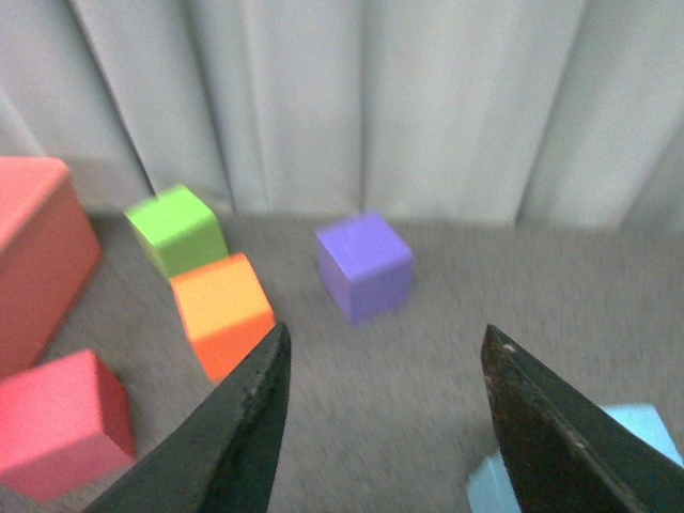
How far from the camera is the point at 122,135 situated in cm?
42.5

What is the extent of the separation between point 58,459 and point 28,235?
0.173 m

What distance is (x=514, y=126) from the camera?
38.6cm

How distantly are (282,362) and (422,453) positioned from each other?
9.78 inches

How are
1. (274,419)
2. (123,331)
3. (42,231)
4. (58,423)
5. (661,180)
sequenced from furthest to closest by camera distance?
(661,180) → (123,331) → (42,231) → (58,423) → (274,419)

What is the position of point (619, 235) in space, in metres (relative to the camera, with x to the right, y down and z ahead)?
(0.310, -0.030, 0.472)

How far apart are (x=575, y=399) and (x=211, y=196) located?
44.2 cm

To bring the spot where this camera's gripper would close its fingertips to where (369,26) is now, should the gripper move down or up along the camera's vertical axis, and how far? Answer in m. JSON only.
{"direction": "up", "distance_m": 0.216}

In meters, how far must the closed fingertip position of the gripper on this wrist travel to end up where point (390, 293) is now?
0.274

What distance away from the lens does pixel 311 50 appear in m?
0.341

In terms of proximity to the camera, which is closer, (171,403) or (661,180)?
(171,403)

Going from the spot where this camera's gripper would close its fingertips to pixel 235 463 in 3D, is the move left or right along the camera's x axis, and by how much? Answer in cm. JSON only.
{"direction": "left", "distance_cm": 2.5}

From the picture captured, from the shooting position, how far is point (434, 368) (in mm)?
351

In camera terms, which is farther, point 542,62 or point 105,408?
point 542,62

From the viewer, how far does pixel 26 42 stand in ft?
1.187

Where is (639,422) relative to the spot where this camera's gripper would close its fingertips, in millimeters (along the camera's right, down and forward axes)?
(134, 55, 100)

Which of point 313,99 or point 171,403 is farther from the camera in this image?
point 313,99

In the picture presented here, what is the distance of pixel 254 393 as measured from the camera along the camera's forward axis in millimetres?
75

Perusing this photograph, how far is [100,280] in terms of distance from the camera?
0.414m

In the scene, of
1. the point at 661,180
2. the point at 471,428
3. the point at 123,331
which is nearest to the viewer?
the point at 471,428

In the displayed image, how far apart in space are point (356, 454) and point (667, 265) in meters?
0.380

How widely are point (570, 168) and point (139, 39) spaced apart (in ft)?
1.346

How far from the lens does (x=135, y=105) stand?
383mm

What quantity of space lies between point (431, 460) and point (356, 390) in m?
0.074

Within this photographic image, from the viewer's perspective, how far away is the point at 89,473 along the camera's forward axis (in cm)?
27.4

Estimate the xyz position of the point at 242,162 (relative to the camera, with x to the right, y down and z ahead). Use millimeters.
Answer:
(-104, -105, 448)

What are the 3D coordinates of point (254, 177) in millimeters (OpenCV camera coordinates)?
(-93, -91, 460)
